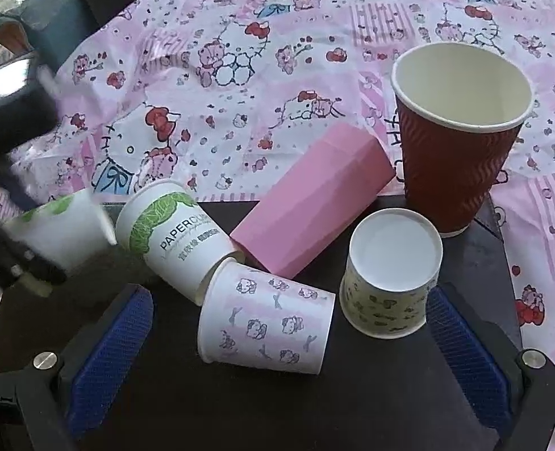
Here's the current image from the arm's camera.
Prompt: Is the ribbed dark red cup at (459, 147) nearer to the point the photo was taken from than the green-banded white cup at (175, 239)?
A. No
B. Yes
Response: B.

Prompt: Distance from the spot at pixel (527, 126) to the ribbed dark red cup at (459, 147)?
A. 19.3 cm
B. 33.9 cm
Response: A.

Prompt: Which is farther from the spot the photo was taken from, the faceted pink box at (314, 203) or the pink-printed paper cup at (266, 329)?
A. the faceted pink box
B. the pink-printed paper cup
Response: A.

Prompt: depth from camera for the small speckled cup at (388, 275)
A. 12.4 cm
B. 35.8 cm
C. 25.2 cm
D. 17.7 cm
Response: D.

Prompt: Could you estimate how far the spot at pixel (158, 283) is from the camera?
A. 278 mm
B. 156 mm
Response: A.

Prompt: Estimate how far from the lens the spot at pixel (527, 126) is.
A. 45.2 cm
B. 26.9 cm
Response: B.

